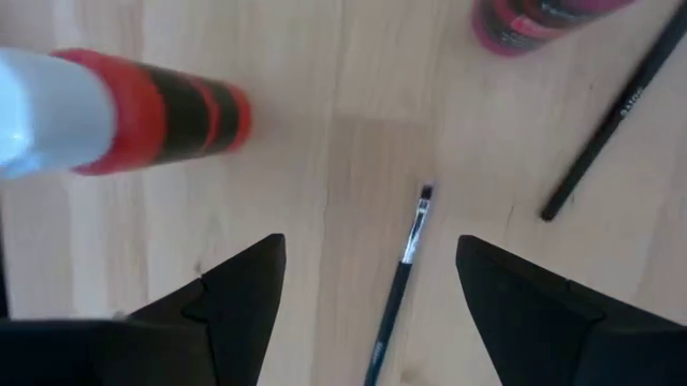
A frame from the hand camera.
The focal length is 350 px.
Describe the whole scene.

A pale wood surface is seen from above, with a slim black-handled brush lying near the middle and a black stick at the right. A red bottle with a whitish cap is at the left, and part of a pink bottle shows at the top. Two black gripper jaws reach in from the bottom corners.

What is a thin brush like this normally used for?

It is normally used for applying paint in fine detail.

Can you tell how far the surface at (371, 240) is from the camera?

approx. 166 millimetres

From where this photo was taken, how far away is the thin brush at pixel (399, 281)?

approx. 166 millimetres

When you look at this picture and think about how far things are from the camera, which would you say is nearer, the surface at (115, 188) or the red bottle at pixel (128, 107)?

the red bottle at pixel (128, 107)

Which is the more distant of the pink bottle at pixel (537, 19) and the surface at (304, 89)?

the surface at (304, 89)

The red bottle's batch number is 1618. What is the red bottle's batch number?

It is 1618.

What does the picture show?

A gripper's black jaws are over a light wooden surface with a thin brush, a dark stick and two colourful bottles on it.

